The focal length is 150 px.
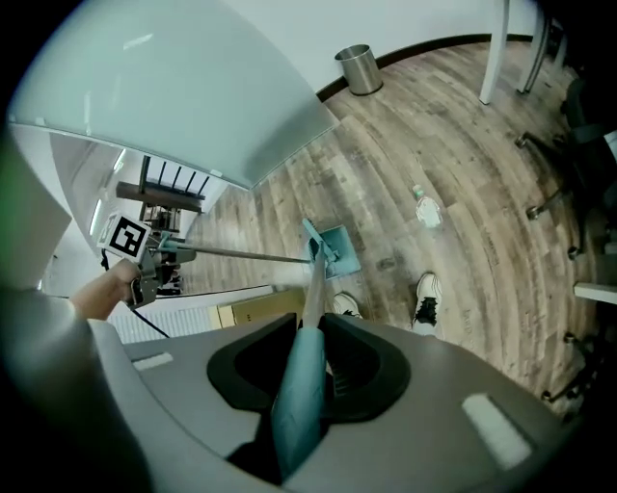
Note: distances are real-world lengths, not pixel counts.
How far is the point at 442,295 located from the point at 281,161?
1.24m

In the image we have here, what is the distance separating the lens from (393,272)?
586mm

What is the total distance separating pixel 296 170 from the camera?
0.94 meters

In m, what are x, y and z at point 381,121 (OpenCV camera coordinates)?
(0.401, -0.700, 0.635)

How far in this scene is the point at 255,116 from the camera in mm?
630

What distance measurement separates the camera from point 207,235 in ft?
5.58

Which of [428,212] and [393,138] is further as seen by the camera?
[393,138]

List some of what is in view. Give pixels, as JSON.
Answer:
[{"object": "broom handle", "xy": [298, 395]}]

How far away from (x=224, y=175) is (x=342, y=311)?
4.034 feet

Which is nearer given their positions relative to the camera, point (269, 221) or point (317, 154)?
point (317, 154)

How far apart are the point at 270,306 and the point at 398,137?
3.457ft

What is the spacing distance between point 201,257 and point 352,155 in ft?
7.20

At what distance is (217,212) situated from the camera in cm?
158.0

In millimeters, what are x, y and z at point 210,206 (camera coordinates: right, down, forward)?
(-1369, -511, 1718)

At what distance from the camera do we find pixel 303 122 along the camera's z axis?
736mm

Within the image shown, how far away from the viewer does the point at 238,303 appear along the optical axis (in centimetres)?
48.9

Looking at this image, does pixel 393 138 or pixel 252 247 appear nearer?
pixel 393 138

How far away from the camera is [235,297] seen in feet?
2.40
